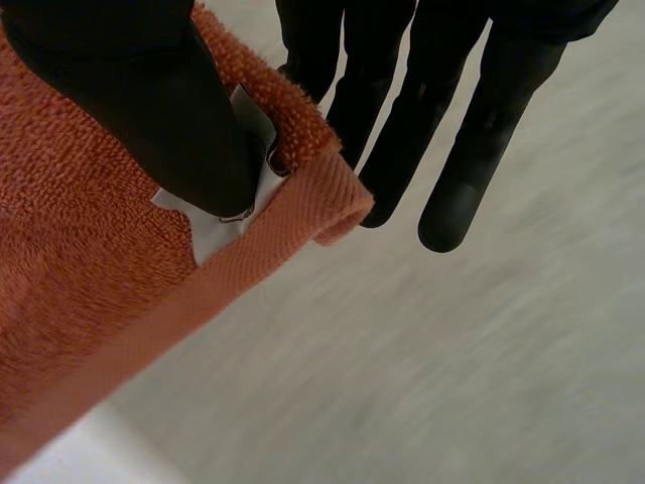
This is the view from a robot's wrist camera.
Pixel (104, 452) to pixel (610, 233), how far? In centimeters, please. about 63.3 cm
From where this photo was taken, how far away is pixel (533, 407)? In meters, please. about 0.457 m
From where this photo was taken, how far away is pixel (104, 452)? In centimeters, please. about 49.1 cm
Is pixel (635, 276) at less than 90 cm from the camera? yes
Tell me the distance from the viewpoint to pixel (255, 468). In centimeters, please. about 57.0 cm
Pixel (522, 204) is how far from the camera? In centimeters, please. about 41.0 cm
